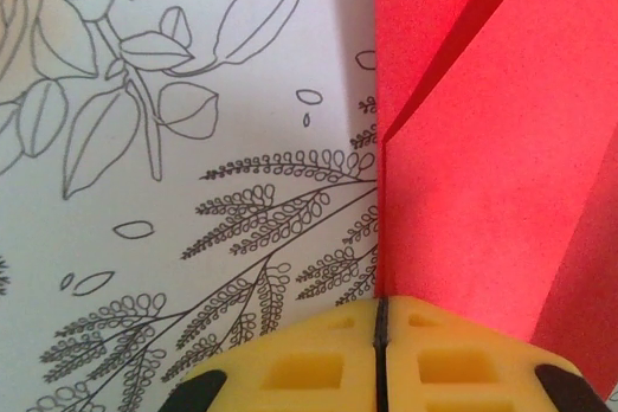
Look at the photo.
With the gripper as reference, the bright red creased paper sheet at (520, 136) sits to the right.
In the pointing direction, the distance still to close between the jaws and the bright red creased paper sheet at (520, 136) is 1.5 centimeters.
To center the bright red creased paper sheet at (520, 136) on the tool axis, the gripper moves 2.8 centimeters right and 3.4 centimeters up.
